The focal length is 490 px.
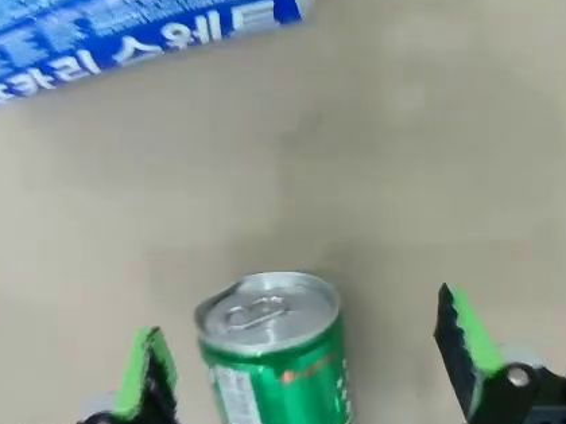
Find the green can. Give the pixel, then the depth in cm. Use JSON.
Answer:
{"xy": [278, 393], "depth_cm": 15.5}

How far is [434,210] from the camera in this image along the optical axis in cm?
18.3

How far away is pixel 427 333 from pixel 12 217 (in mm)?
204

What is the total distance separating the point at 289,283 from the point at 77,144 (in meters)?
0.109

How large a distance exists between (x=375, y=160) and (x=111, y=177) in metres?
0.111

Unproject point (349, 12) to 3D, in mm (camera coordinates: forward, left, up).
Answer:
(166, -23, 73)

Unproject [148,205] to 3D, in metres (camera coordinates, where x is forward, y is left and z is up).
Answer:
(0.202, 0.057, 0.003)

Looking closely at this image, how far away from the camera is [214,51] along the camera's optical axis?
0.584 ft

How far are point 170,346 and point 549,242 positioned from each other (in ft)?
0.580

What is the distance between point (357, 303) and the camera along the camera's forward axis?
0.657ft

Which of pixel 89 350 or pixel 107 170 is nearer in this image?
pixel 107 170

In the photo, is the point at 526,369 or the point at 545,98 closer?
the point at 526,369

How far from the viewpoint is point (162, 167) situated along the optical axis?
196mm

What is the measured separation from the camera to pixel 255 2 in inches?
4.78

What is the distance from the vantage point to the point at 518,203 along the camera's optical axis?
176 millimetres

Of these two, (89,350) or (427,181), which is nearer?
(427,181)

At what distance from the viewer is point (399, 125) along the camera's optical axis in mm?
175

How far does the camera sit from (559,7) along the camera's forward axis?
150 mm
